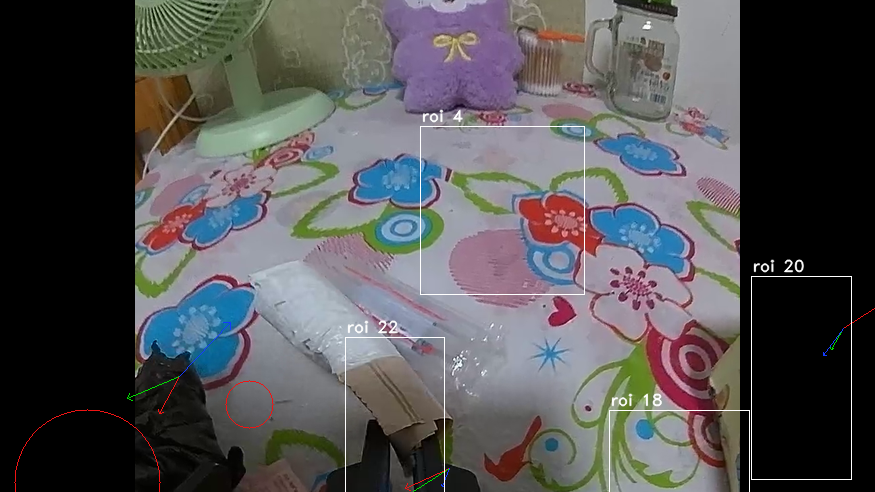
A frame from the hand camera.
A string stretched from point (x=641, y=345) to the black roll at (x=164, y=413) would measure 20.2 cm.
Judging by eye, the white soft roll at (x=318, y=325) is 12.5 cm from the camera.
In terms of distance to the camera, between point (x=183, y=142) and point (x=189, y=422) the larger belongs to point (x=183, y=142).
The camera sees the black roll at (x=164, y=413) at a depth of 11.2 cm.
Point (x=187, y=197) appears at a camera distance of 33.4 cm.
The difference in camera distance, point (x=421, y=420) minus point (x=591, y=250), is -12.5 cm.
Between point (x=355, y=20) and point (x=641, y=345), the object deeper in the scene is point (x=355, y=20).
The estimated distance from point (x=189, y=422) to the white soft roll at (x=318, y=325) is 5.9 cm.
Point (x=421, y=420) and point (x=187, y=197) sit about 33.5 cm from each other.
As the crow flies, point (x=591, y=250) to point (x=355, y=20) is 44.0 cm.
